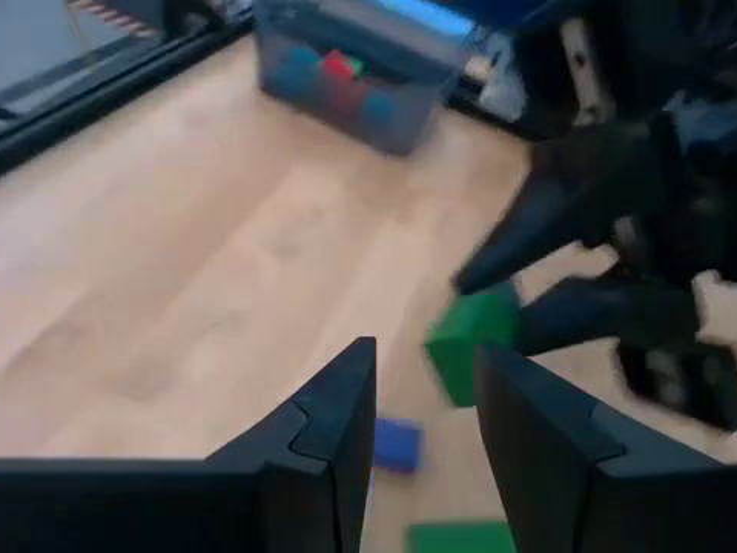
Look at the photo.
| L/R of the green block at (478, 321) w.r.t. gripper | Right |
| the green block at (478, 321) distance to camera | 16.0 centimeters |
